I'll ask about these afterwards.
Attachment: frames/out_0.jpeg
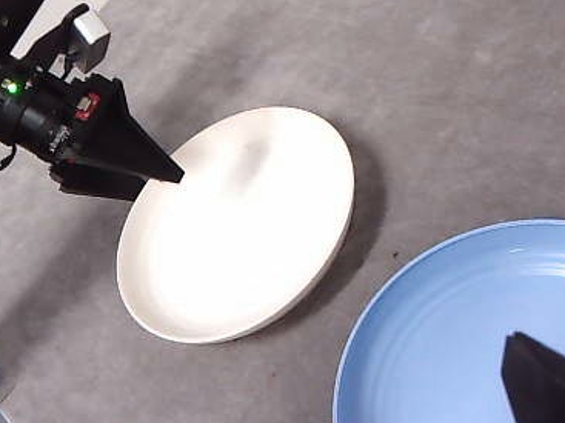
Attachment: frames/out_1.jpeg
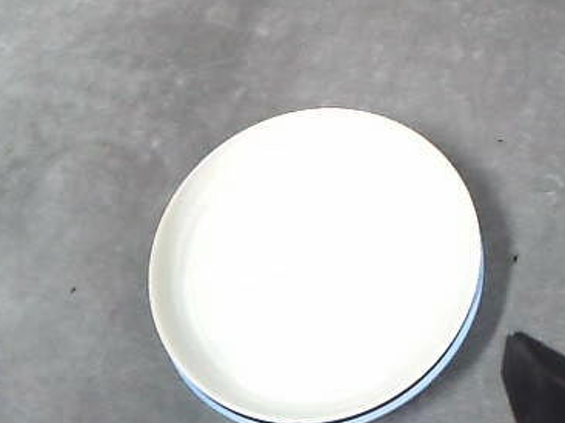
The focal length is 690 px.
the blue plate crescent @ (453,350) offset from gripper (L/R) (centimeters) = right by 10.7
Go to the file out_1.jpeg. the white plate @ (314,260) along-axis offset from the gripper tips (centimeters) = 28.8
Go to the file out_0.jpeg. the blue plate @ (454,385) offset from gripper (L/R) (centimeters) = right by 10.9
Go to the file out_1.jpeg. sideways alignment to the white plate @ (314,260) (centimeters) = right by 4.2
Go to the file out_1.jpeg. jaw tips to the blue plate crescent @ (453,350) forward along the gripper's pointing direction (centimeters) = 20.5
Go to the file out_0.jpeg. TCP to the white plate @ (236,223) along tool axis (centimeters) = 37.5
